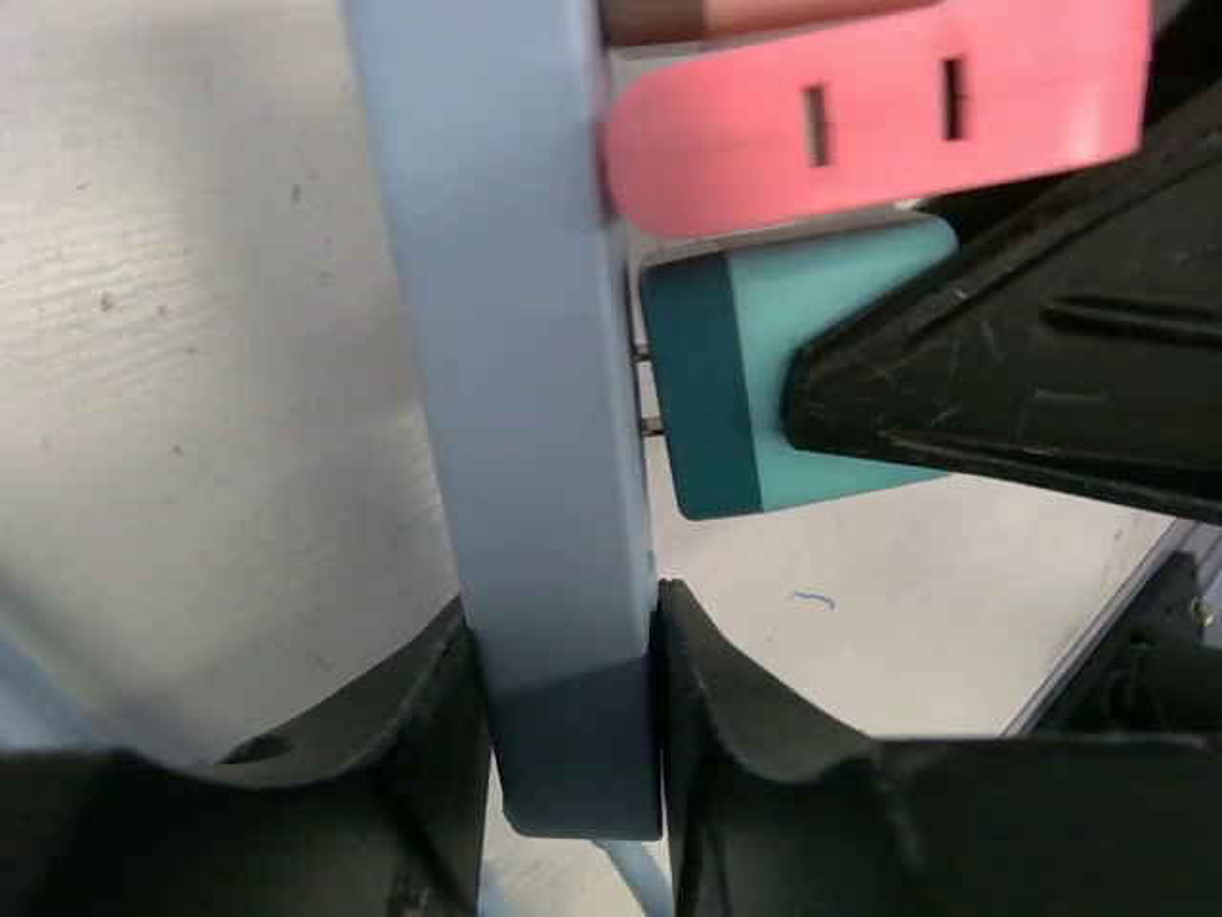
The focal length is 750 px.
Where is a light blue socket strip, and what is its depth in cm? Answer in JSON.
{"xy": [485, 90], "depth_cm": 8.0}
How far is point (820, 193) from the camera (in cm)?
7.4
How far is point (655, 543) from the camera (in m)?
0.226
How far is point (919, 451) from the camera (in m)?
0.105
